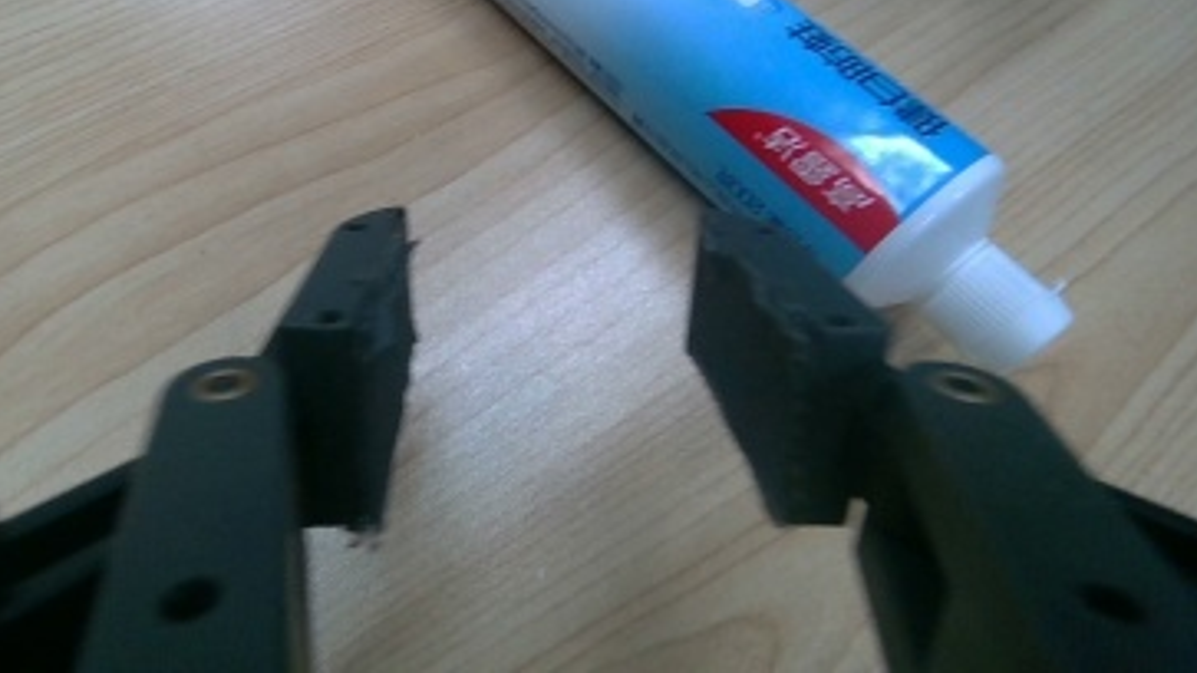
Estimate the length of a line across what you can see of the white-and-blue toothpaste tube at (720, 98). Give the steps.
Actual span ≈ 3.6 cm
Endpoints: (672, 164), (790, 5)
Apparent span = √((790 − 672)² + (164 − 5)²) = 198 px
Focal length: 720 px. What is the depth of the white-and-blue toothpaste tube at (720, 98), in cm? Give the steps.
Distance from the camera = focal length × actual span / apparent span = 720 × 3.6 / 198 = 13.1 cm
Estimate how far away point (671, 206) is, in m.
0.154
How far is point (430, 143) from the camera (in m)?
0.157
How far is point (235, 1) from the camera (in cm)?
17.2
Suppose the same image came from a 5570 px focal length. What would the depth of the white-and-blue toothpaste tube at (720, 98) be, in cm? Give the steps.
Distance from the camera = focal length × actual span / apparent span = 5570 × 3.6 / 198 = 101.3 cm
